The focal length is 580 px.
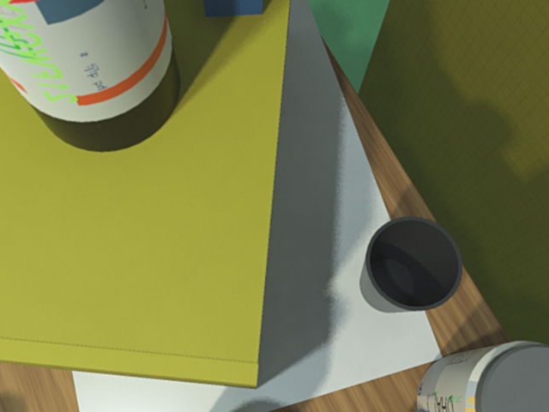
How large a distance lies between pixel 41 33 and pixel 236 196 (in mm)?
141

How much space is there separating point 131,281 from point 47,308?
0.153ft

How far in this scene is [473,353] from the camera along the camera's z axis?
0.42 meters

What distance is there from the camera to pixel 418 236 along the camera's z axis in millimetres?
467

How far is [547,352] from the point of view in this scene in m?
0.36

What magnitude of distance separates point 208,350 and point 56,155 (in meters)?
0.14

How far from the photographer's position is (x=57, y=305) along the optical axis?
0.31 m

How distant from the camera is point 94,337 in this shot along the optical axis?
303mm

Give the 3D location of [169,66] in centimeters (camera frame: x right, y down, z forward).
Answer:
(-5.7, -7.5, 31.2)

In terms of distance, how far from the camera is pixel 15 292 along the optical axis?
1.014 feet

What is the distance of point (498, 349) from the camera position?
1.256 feet

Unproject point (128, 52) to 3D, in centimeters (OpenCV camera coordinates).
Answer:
(-6.7, -7.0, 26.2)

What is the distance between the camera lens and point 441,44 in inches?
39.05

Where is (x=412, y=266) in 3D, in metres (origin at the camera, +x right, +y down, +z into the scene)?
(0.120, 0.053, 0.511)

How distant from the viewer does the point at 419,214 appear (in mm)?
541
